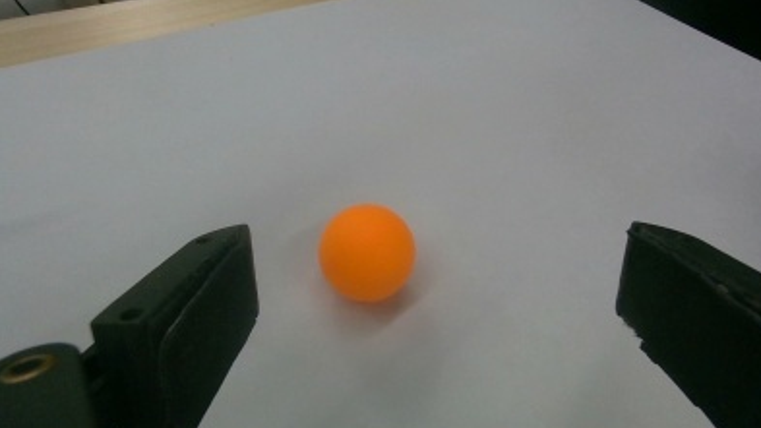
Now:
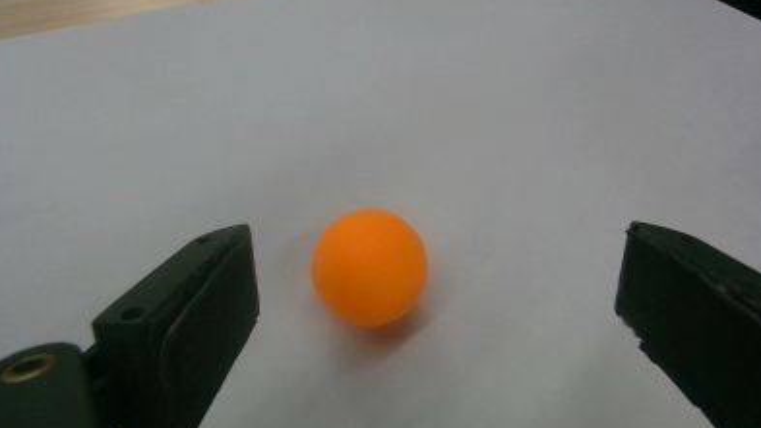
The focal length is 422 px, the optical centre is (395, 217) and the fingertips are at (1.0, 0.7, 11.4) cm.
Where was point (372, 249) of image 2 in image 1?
[369, 238]
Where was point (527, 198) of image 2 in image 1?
[514, 198]
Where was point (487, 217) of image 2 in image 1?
[475, 215]
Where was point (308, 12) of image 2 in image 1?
[310, 31]
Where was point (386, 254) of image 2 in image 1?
[381, 242]
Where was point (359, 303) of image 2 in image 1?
[358, 283]
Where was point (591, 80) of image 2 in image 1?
[578, 93]
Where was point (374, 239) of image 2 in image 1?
[371, 229]
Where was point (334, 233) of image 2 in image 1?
[336, 225]
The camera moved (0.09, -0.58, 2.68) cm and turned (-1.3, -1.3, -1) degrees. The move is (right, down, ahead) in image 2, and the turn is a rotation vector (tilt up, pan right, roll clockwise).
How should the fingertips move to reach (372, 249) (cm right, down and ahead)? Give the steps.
Match in image 1: (369, 238)
Lens distortion: small
Corrected for the turn = (369, 238) rotated by (1.3, 1.3, 1) degrees = (378, 228)
Parallax in y = 228 − 249 = -21 px
Pixels from centre = 228 − 217 = 11 px
Depth = (focal length × move down − pixels from centre × move ahead) / parallax = (422 × (-0.58) − 11 × 2.68) / (-21) = (-244.76 − 29.48) / (-21) = -274.24 / (-21) = 13.1 cm
Right of the camera = (x − centre x) × depth / focal length = (372 − 395) × 13.1 / 422 = -0.7 cm
Down from the camera = (y − centre y) × depth / focal length = (249 − 217) × 13.1 / 422 = 1.0 cm
Offset = (right, down, depth) − fingertips = (-0.7, 1.0, 13.1) − (1.0, 0.7, 11.4) = (-1.7, 0.3, 1.7) cm
Would the fingertips close on that exact spot? maybe
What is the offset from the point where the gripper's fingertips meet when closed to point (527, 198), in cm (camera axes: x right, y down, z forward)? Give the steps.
Match in image 1: (514, 198)
Lens distortion: small
Corrected for the turn = (514, 198) rotated by (1.3, 1.3, 1) degrees = (525, 190)
Parallax in y = 190 − 198 = -8 px, too small to triangulate
Estimated depth ≈ 20.4 cm
Right of the camera = (x − centre x) × depth / focal length = (527 − 395) × 20.4 / 422 = 6.4 cm
Down from the camera = (y − centre y) × depth / focal length = (198 − 217) × 20.4 / 422 = -0.9 cm
Offset = (right, down, depth) − fingertips = (6.4, -0.9, 20.4) − (1.0, 0.7, 11.4) = (5.4, -1.6, 9.0) cm
Would the fingertips close on that exact spot? no
